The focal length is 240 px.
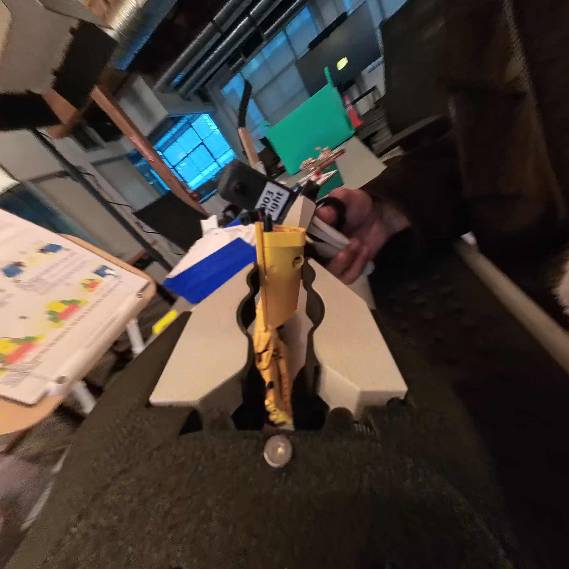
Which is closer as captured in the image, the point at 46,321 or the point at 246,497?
the point at 246,497

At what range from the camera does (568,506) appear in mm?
109

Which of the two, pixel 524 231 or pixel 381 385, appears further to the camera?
pixel 524 231

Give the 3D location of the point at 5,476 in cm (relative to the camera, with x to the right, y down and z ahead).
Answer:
(-35.5, 24.4, 30.4)

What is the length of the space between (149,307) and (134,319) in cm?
358.1

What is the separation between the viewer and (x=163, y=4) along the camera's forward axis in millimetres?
2578

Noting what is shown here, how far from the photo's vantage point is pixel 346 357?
0.07 m

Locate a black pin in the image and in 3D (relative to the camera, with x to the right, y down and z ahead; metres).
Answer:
(267, 221), at (-0.009, -0.032, 0.121)

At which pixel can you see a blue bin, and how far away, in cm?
[212,271], 60.8 cm

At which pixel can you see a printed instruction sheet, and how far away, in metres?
[52,295], 0.421 metres

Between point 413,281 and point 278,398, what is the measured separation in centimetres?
19.1

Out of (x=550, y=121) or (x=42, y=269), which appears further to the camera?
(x=42, y=269)

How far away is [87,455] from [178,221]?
1632mm

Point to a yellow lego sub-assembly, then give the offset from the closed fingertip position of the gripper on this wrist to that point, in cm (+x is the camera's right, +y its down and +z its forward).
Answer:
[281, 277], offset (-0.1, 1.0, -2.0)

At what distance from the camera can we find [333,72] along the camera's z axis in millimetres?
4882

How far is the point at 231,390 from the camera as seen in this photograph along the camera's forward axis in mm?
68

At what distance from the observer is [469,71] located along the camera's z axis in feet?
0.64

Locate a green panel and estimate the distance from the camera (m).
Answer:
[308,135], 1.249 m

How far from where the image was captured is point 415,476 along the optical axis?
4.6cm

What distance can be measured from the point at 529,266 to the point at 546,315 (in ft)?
0.35

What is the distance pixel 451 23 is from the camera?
19.4 centimetres

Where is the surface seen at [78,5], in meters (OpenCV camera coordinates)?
(-0.434, -0.588, 0.502)
